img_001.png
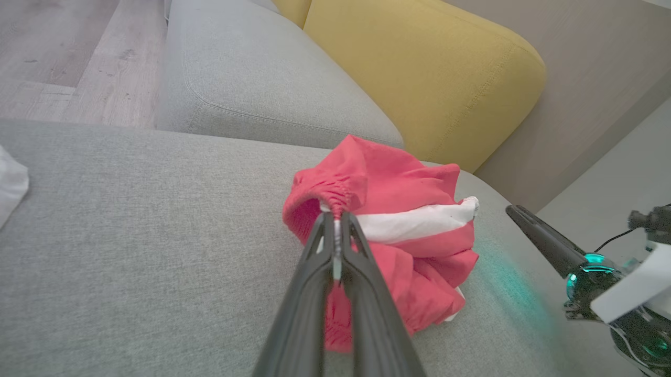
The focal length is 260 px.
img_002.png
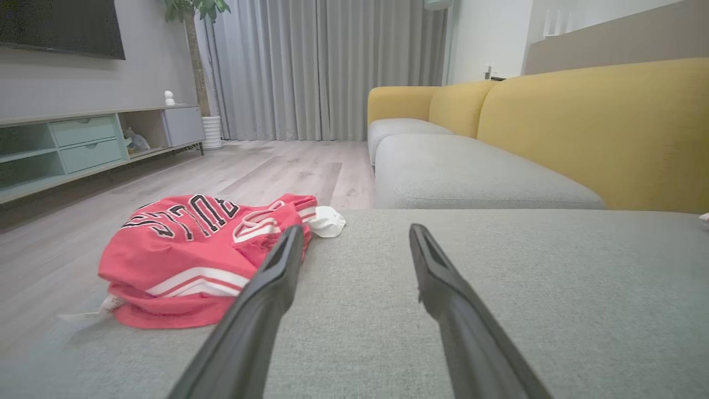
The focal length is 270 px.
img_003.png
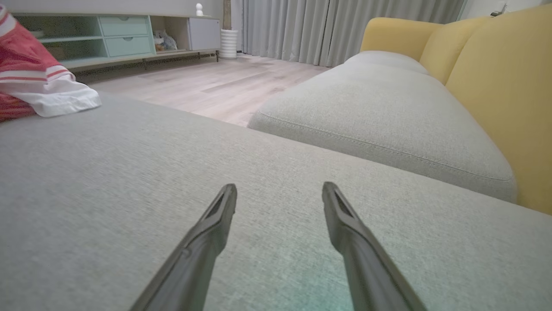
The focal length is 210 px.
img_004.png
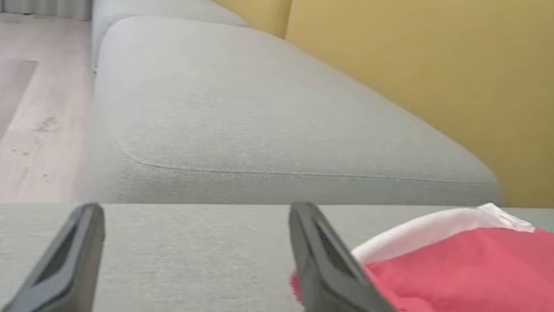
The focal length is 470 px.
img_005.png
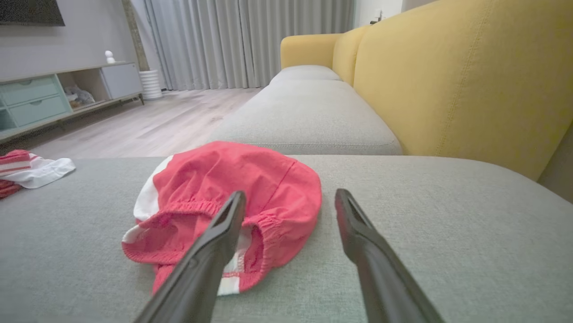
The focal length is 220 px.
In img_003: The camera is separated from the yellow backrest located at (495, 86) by 61.4 centimetres.
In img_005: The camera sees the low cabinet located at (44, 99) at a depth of 163.4 centimetres.
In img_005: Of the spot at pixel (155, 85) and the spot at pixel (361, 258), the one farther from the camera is the spot at pixel (155, 85).
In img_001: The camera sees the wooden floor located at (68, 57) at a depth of 88.5 centimetres.
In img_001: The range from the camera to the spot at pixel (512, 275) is 32.9 centimetres.
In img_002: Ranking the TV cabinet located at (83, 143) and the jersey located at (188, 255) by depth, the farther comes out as the TV cabinet.
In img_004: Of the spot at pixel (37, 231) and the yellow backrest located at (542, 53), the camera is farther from the yellow backrest located at (542, 53).
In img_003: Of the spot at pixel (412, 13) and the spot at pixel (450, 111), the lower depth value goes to the spot at pixel (450, 111).
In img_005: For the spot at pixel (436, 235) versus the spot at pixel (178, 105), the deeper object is the spot at pixel (178, 105).
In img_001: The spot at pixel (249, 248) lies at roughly 19.5 centimetres from the camera.
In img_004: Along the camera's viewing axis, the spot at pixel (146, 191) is 51.6 centimetres out.
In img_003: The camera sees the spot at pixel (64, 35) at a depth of 157.7 centimetres.
